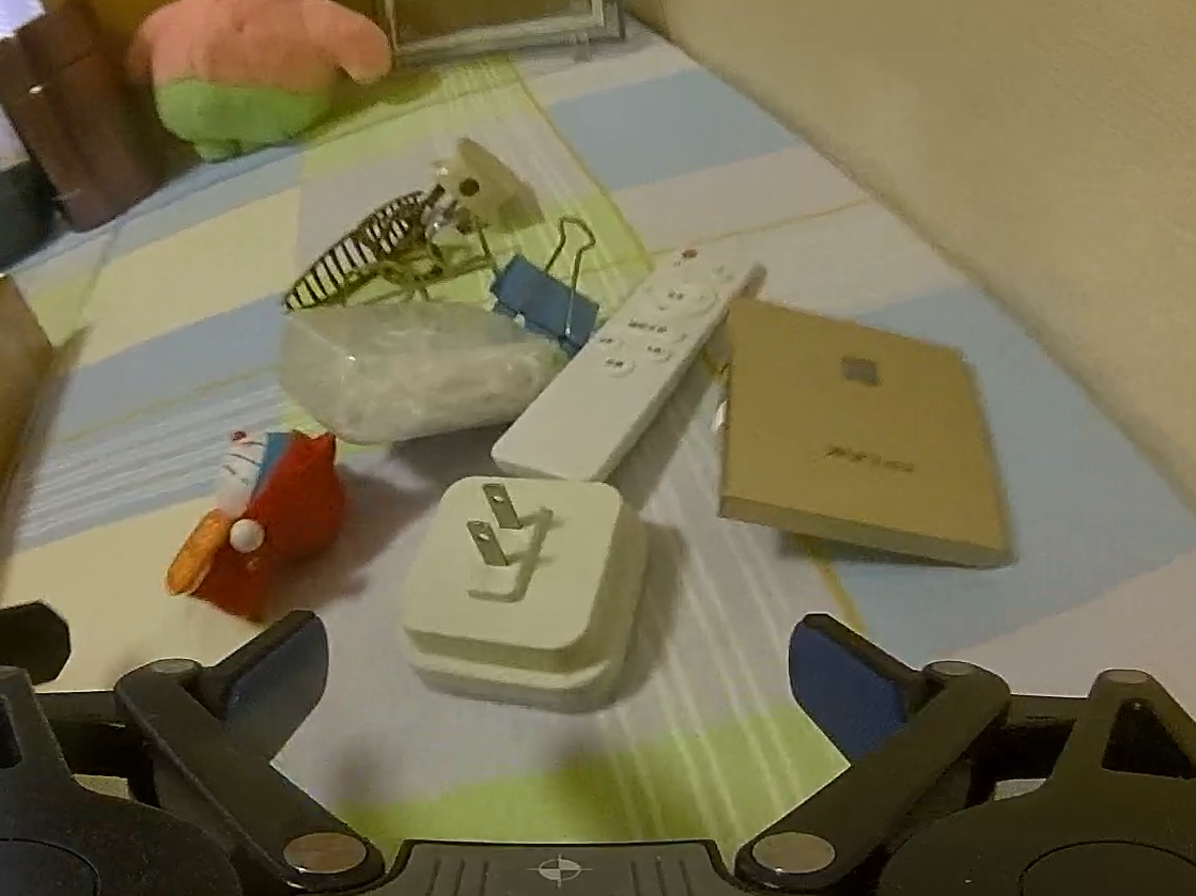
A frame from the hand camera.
Would a 12 cm slot accommodate the white plug adapter widthwise?
=> yes
If you measured straight from the white remote at pixel (604, 398) to the white plug adapter at pixel (527, 577) with a ruler, what would you get? Round it.
=> 8 cm
